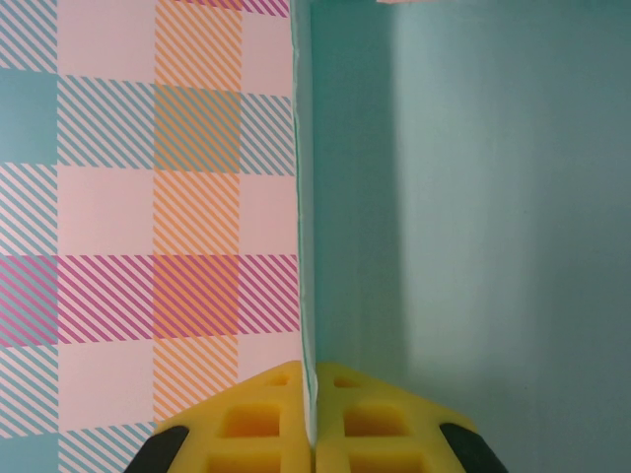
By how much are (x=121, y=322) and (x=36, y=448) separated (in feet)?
0.470

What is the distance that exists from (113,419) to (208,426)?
408mm

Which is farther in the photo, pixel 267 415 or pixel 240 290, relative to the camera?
pixel 240 290

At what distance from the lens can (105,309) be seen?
0.389 meters

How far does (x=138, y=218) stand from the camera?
39.4cm

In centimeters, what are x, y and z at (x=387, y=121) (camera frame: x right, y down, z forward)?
(2.7, -4.0, 13.2)

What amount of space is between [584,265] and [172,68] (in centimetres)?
40.4

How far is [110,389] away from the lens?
39.2cm

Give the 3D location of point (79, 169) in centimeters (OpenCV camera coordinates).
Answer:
(-22.7, -6.7, 37.9)

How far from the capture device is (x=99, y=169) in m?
0.383

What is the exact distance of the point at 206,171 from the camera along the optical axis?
1.345 ft

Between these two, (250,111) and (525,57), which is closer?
(525,57)

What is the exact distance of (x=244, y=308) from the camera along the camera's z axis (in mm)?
425

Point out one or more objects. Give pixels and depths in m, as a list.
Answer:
- checked wall (149, 197): 0.396 m

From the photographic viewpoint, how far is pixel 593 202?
0.122 m

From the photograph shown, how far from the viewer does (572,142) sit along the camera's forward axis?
0.124 m

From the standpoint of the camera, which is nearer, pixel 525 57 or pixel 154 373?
pixel 525 57

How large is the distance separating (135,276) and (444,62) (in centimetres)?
36.0
